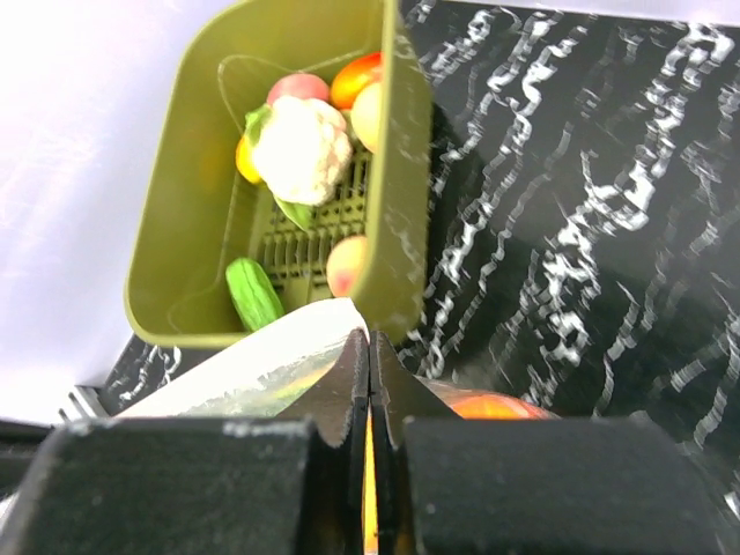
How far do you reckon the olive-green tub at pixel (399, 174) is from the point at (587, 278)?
around 19.6 centimetres
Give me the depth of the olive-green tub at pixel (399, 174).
around 38.2 centimetres
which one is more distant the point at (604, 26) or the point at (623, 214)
the point at (604, 26)
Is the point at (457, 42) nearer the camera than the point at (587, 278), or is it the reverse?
the point at (587, 278)
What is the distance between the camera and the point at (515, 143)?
around 48.2 centimetres
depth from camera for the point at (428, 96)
around 49.5 centimetres
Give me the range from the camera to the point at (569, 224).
around 43.1 centimetres
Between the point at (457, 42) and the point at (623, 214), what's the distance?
around 30.5 centimetres
